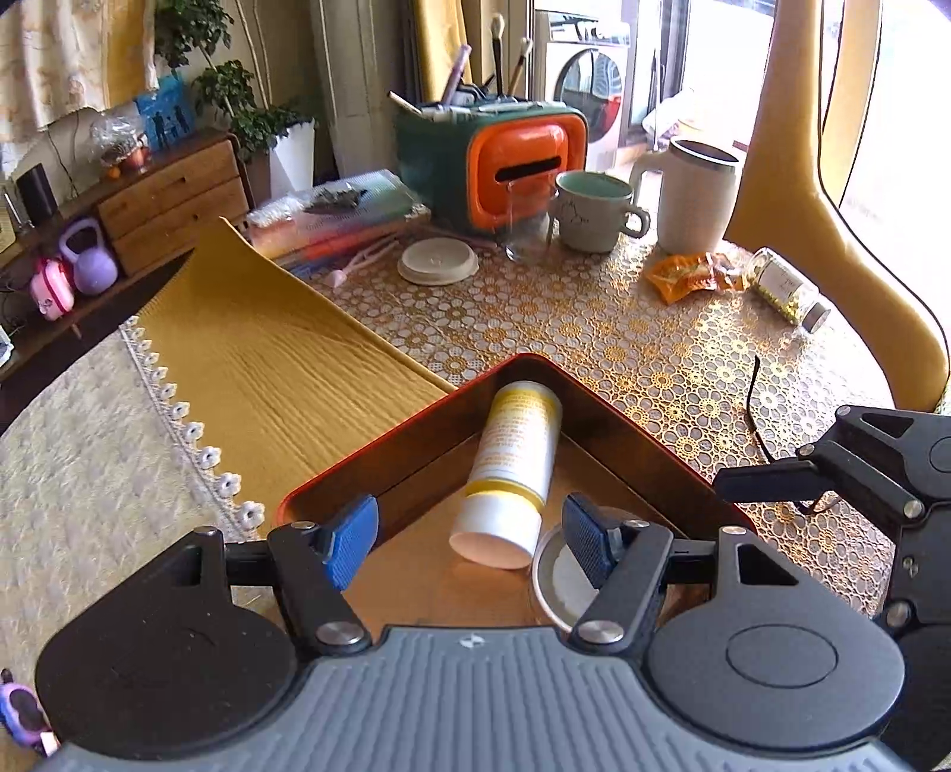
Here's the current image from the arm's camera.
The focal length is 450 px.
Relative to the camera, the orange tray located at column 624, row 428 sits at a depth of 24 centimeters.
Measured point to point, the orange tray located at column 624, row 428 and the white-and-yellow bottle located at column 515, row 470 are 7 centimeters apart.
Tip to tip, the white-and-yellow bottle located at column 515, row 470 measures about 11 centimeters.
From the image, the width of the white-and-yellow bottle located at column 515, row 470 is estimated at 4 centimeters.
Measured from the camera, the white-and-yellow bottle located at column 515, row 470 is 23 centimeters away.
